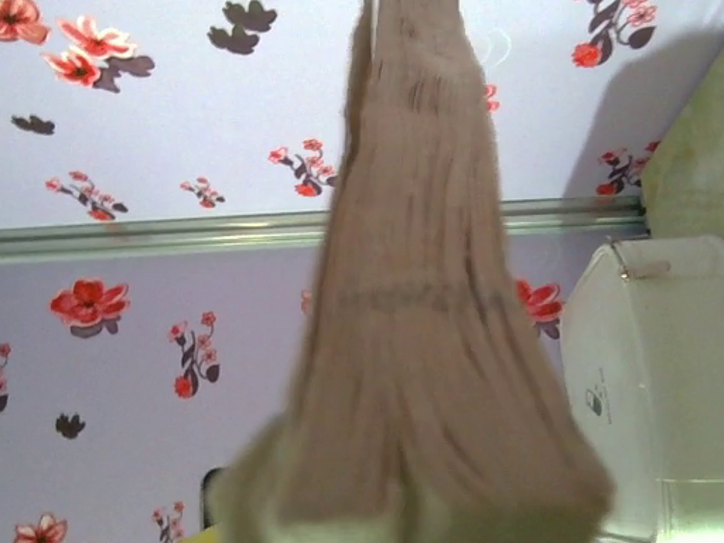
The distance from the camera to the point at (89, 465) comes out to 669 millimeters.
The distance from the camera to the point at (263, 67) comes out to 502 millimeters.
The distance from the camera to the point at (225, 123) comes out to 576 millimeters.
